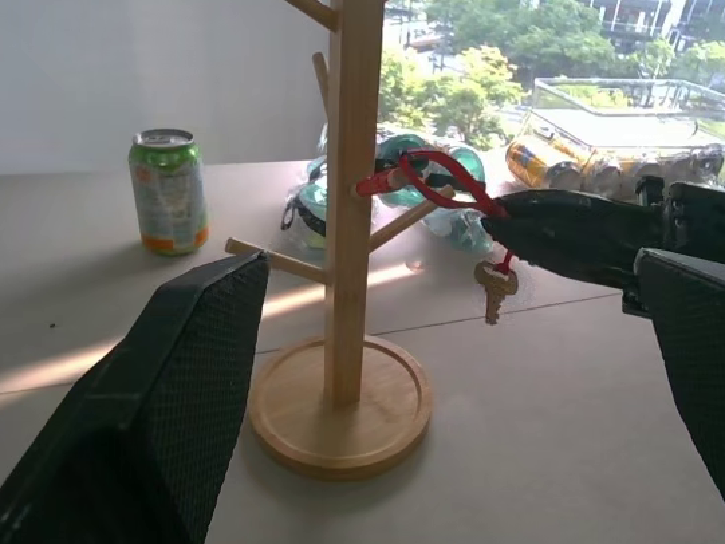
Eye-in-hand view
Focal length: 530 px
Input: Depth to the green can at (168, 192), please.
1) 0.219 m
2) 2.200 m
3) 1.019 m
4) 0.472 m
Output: 4
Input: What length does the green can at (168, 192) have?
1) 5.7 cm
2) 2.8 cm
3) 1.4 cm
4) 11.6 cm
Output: 4
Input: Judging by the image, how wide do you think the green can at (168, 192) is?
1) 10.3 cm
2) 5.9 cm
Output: 2
